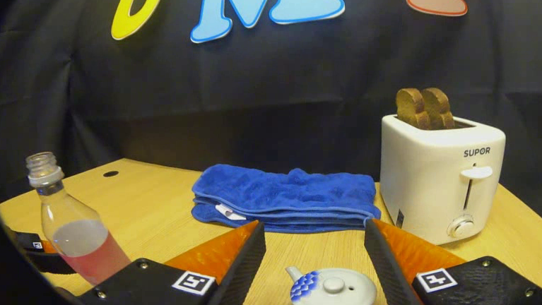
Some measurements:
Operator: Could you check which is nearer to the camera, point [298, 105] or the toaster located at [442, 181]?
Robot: The toaster located at [442, 181] sits closer.
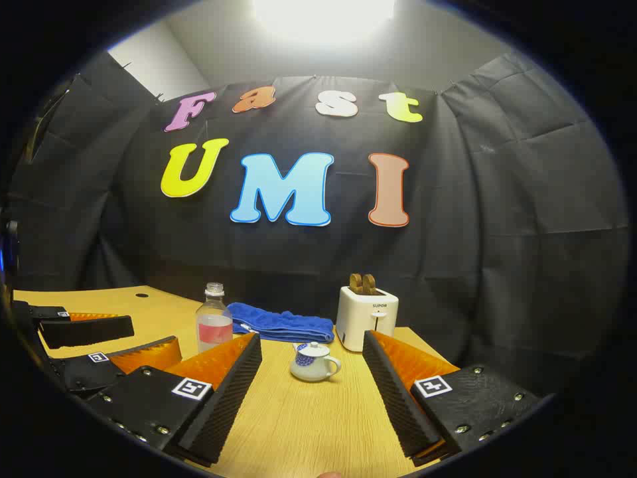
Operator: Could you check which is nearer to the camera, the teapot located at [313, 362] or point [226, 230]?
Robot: The teapot located at [313, 362] sits closer.
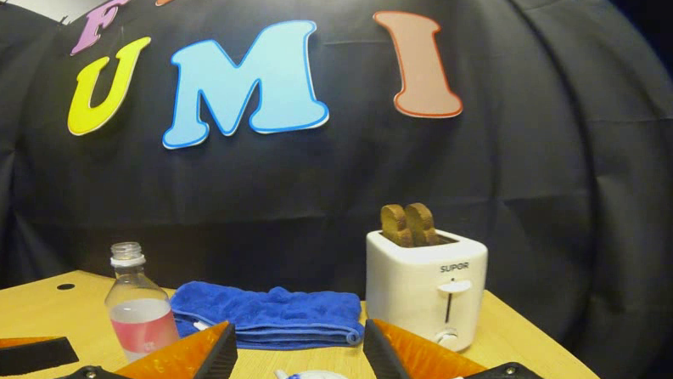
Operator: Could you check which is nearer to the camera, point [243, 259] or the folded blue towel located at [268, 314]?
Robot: The folded blue towel located at [268, 314] sits closer.
